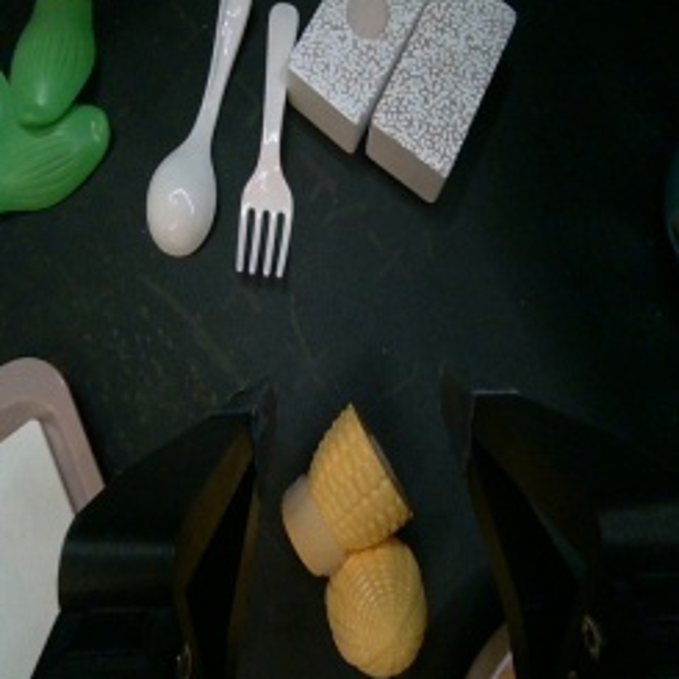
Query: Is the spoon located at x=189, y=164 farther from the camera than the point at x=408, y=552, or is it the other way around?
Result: the spoon located at x=189, y=164
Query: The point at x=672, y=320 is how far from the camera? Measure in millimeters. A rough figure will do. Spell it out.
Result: two hundred five millimetres
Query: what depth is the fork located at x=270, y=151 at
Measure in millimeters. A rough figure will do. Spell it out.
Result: one hundred ninety-seven millimetres
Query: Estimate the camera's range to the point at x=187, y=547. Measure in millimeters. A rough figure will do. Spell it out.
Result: seventy-four millimetres
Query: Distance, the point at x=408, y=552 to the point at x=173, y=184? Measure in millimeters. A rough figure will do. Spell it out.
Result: one hundred fifty-two millimetres
